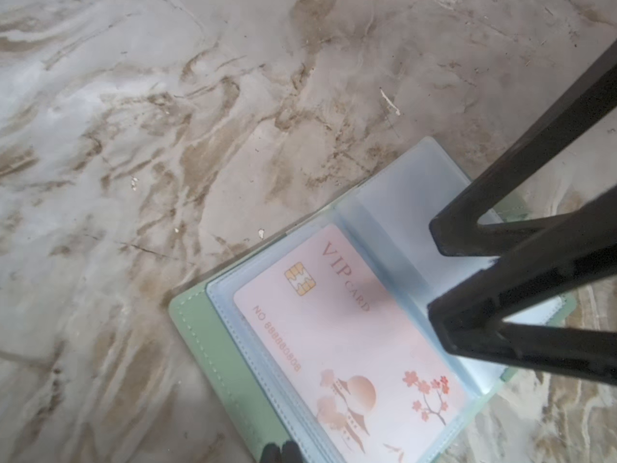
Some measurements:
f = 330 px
camera to the card seen at (378, 385) distance pls
I need it in cm.
Around 12cm

I need the width of the card seen at (378, 385). I need it in cm.
Around 5cm

